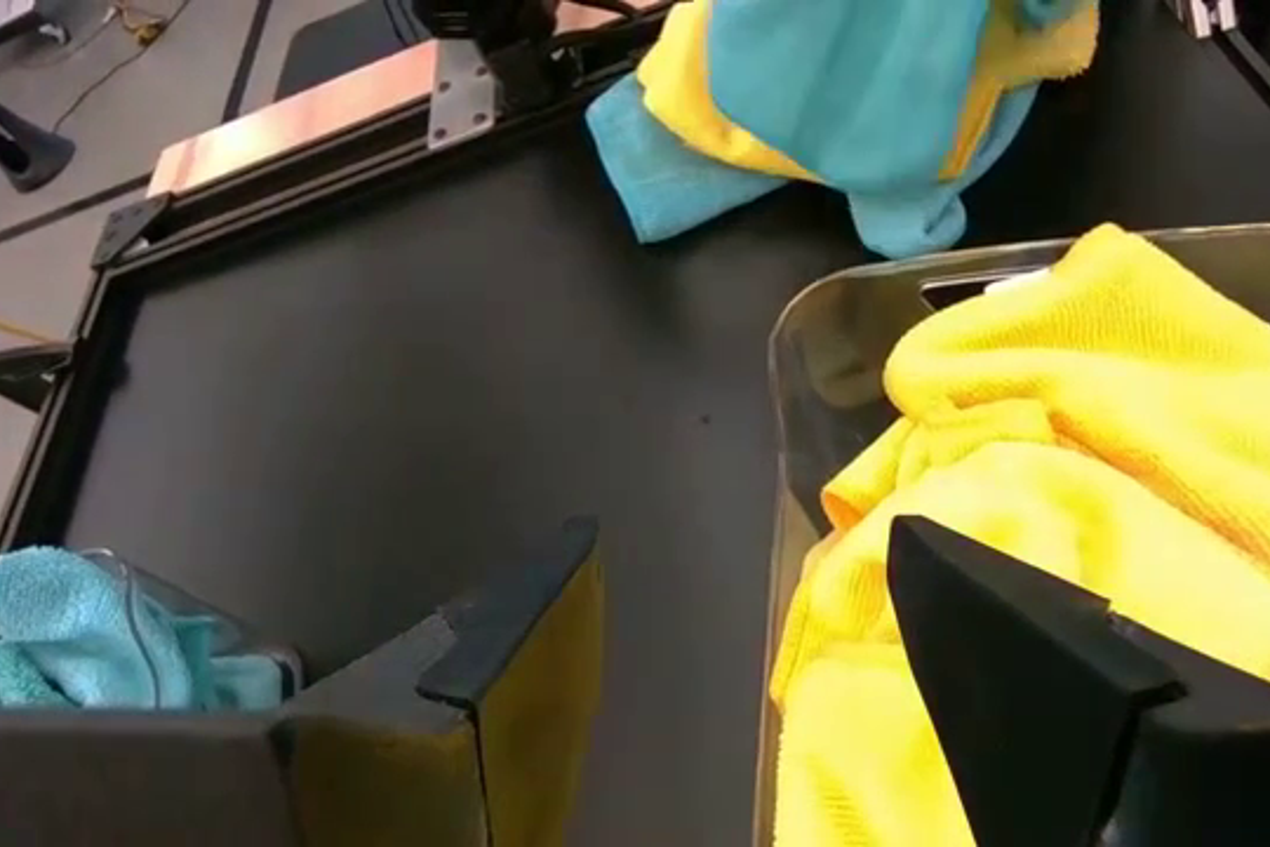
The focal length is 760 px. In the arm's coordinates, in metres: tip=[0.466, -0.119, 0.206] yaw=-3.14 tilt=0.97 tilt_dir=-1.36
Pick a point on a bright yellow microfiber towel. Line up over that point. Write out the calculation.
Bright yellow microfiber towel: pixel (1123, 436)
Spot straight below the gripper: (828, 706)
Gap right in the image ≈ 0.080 m
Gap up in the image ≈ 0.060 m
Image right, in the arm's axes = (cos(yaw), sin(yaw)) = (cos(-3.14), sin(-3.14)) = (-1.000, -0.002)
Image up, in the arm's axes = (-sin(yaw), cos(yaw)) = (0.002, -1.000)
Move = gap right * image right + gap up * image up = 0.080 * (-1.000, -0.002) + 0.060 * (0.002, -1.000) = (-0.080, -0.060) m
Target = tip + move = (0.466, -0.119) + (-0.080, -0.060) = (0.386, -0.179) m
Length of the move = sqrt((-0.080)^2 + (-0.060)^2) = 0.100 m
Lined up before moving (within 0.02 m)? 0.100 >= 0.02, so no
